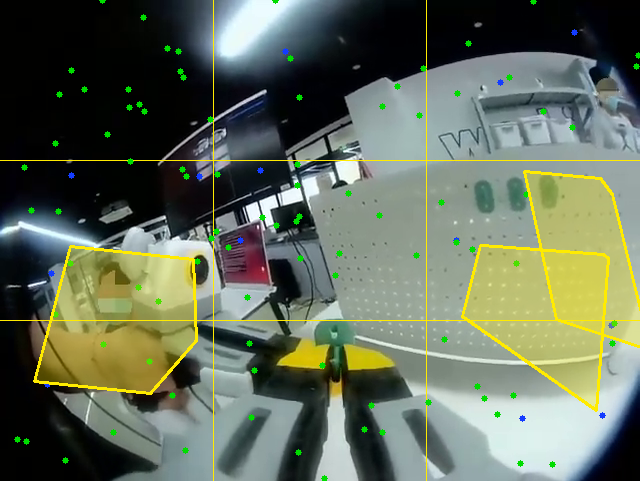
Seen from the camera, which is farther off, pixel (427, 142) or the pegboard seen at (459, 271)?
pixel (427, 142)
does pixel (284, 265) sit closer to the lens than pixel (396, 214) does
no
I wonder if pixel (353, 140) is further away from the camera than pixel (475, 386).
yes
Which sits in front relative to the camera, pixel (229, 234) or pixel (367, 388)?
pixel (367, 388)
